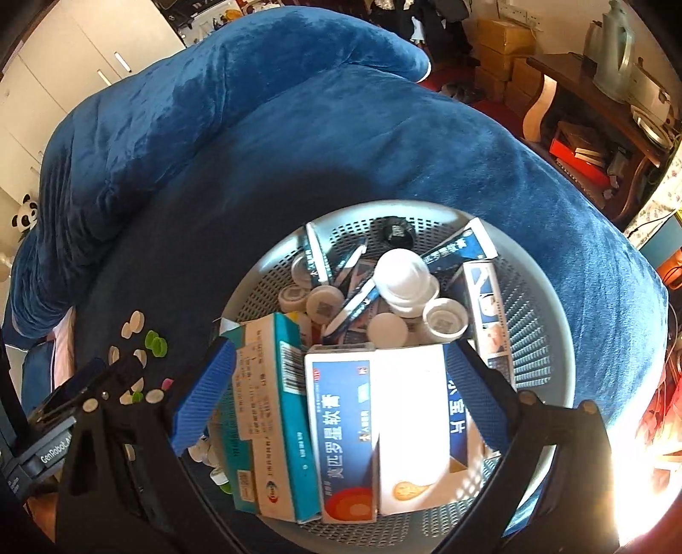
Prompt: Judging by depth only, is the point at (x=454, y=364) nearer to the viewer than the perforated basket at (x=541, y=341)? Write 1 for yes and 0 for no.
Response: 1

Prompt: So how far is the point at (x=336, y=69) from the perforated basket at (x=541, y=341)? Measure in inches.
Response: 25.0 inches

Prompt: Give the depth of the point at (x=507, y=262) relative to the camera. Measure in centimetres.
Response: 14.5 centimetres

